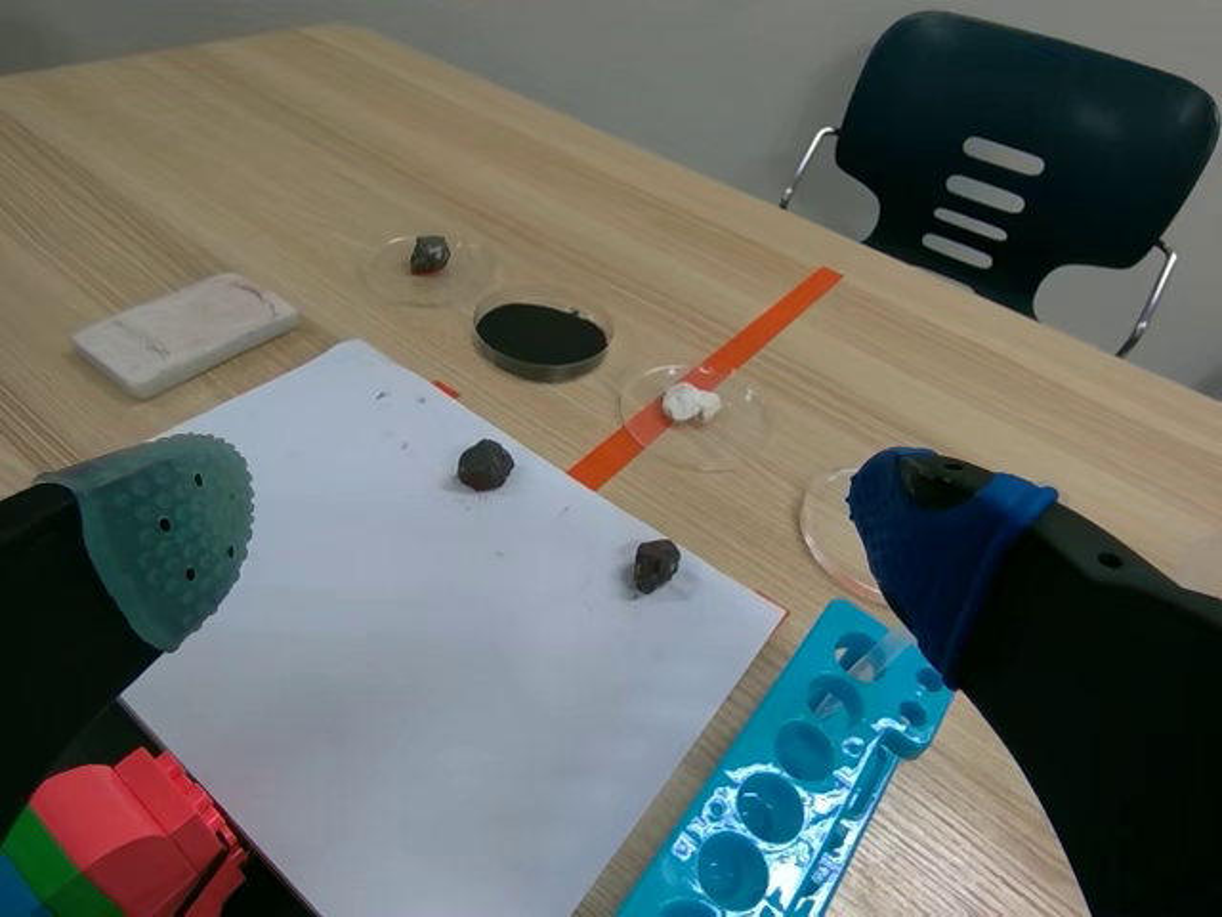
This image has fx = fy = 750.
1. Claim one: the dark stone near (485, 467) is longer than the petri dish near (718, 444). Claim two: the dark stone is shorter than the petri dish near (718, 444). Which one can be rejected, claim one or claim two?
Claim one.
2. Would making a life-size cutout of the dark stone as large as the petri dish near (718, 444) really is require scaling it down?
No.
